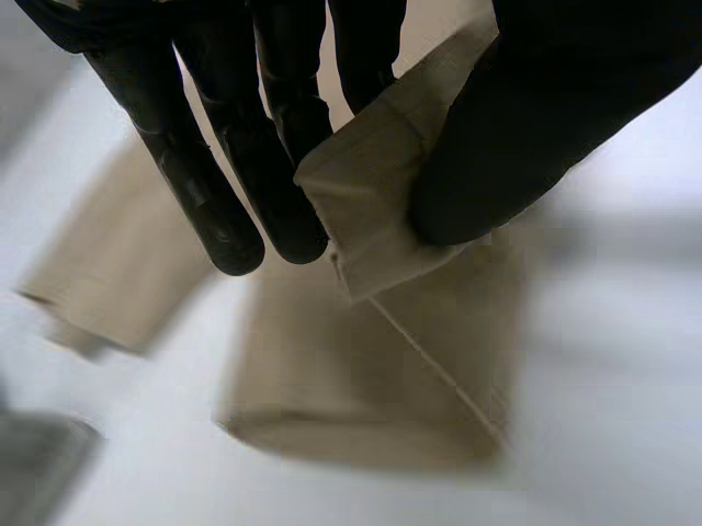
Looking at this photo, would you say the surface at (75, 174) is nearer to the camera than the surface at (668, 327)? (yes/no)
no
At what distance from the camera does the surface at (656, 158) appear? (Unit: cm) Number only.
21.4
Estimate the distance between the camera and the surface at (93, 434). (Unit: cm) Number only.
27.8
